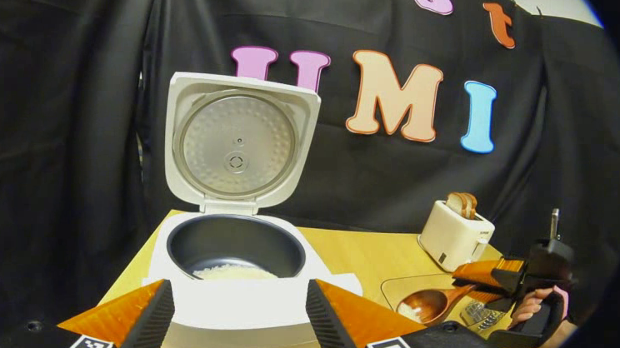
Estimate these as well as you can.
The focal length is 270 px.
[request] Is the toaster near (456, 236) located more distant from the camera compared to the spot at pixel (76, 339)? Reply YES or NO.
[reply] YES
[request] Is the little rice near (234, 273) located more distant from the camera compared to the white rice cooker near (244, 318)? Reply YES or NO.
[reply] YES
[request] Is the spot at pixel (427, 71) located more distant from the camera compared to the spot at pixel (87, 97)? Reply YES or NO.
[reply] YES
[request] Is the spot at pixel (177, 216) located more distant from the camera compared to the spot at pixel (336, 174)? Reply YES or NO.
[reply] NO
